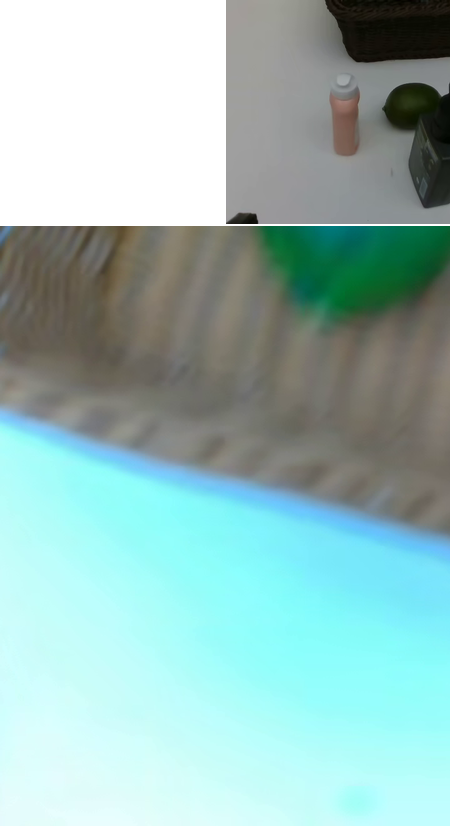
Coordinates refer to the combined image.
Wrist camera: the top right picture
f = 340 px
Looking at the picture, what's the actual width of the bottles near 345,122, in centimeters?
2.9 cm.

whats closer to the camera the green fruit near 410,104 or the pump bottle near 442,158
The pump bottle.

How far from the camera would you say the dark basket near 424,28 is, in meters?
0.488 m.

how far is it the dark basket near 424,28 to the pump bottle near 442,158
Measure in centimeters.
24.9 cm.

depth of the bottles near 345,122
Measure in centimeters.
38.1 cm.

